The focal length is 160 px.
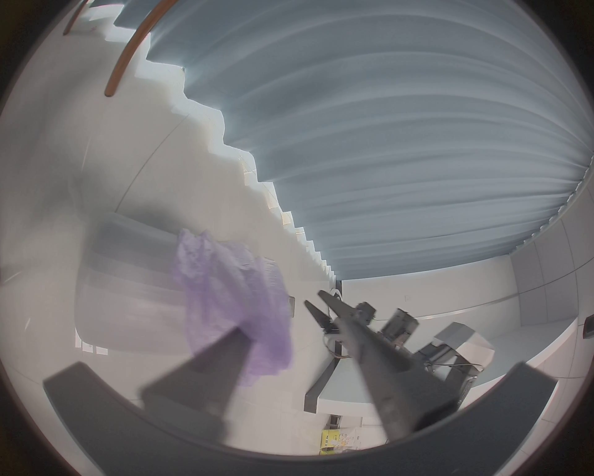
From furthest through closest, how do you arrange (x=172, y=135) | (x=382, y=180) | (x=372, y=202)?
1. (x=372, y=202)
2. (x=382, y=180)
3. (x=172, y=135)

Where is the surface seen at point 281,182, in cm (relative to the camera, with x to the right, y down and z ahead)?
(-7.4, -26.6, 73.7)

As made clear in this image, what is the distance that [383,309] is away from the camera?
1743mm

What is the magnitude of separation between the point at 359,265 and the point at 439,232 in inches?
32.62

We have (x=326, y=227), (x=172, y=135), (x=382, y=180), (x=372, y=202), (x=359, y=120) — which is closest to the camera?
(x=172, y=135)

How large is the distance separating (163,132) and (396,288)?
2.335 m

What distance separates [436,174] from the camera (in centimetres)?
50.6

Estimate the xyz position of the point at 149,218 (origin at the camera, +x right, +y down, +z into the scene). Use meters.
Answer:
(-0.332, -0.046, 0.282)

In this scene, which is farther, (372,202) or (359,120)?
(372,202)

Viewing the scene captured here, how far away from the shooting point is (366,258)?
1375mm

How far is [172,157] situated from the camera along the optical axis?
33.8cm

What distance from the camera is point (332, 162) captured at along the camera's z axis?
0.531m

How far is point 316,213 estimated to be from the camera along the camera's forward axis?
84.1 cm

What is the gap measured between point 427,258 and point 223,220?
70.34 inches

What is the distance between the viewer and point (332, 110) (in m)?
0.413

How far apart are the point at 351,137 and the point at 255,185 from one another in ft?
1.469

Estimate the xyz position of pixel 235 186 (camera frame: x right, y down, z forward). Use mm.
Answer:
(-242, -202, 588)

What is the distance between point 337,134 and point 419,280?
1999mm

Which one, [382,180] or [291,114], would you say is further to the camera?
[382,180]

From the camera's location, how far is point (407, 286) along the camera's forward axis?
169.8cm

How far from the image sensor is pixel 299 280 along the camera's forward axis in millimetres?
1002

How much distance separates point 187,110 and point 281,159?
1.218ft
